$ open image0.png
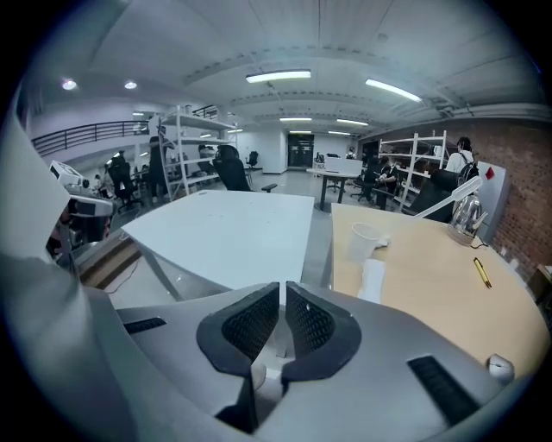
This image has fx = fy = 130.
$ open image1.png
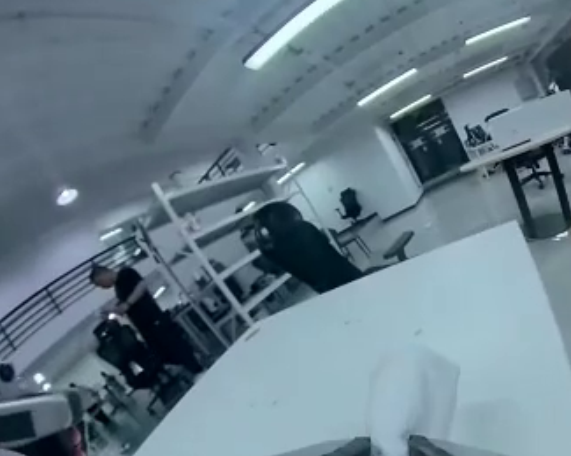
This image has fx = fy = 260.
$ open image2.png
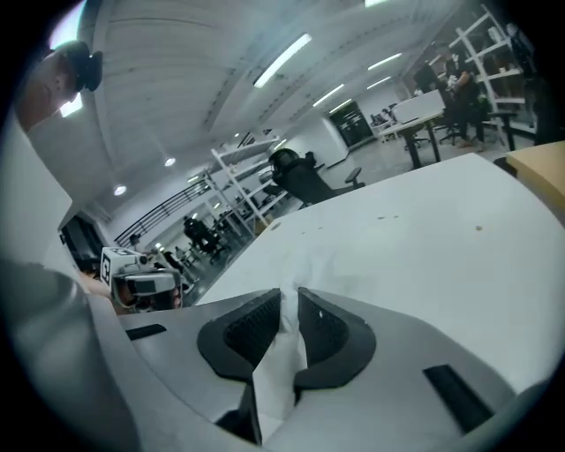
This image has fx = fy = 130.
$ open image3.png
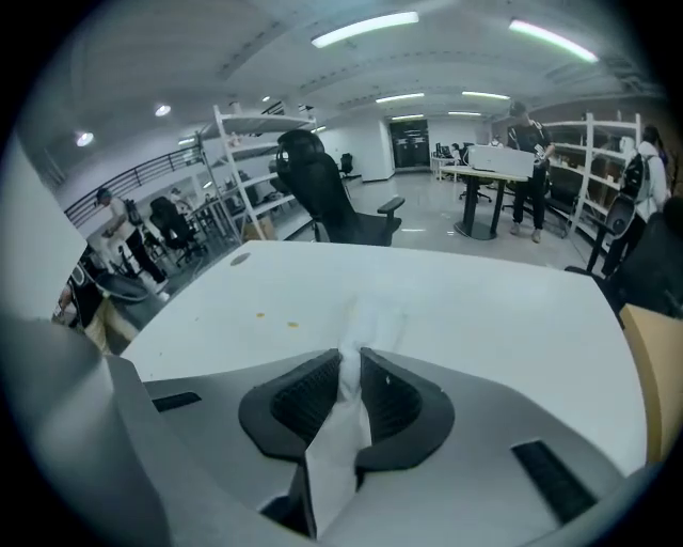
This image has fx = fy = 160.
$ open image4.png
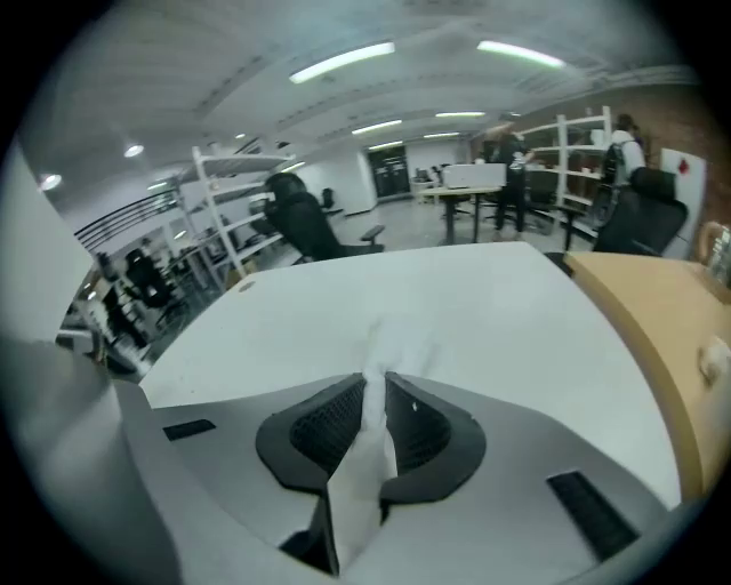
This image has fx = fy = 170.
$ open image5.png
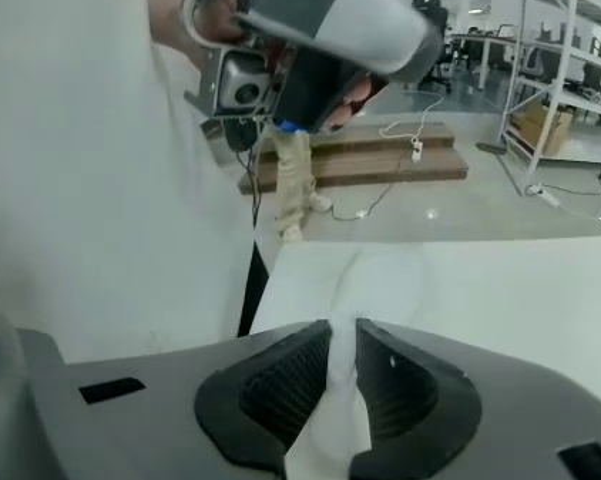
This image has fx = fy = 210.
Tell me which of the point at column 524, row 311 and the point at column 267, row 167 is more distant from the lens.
point at column 267, row 167

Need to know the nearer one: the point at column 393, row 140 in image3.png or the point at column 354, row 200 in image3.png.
point at column 354, row 200 in image3.png

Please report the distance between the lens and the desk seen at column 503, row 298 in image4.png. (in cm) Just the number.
18.9

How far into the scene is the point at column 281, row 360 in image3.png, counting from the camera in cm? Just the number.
14.1

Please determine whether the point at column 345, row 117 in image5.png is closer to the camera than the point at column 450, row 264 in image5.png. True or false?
True

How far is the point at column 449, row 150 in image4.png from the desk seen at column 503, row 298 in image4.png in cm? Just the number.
634.4

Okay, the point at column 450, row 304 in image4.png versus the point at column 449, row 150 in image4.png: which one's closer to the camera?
point at column 450, row 304 in image4.png

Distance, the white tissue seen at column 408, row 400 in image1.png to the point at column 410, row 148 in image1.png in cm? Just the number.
618.9

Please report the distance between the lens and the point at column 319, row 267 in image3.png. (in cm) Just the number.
25.9

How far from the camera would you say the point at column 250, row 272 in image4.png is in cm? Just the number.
181.8

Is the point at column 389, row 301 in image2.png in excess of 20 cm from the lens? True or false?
False

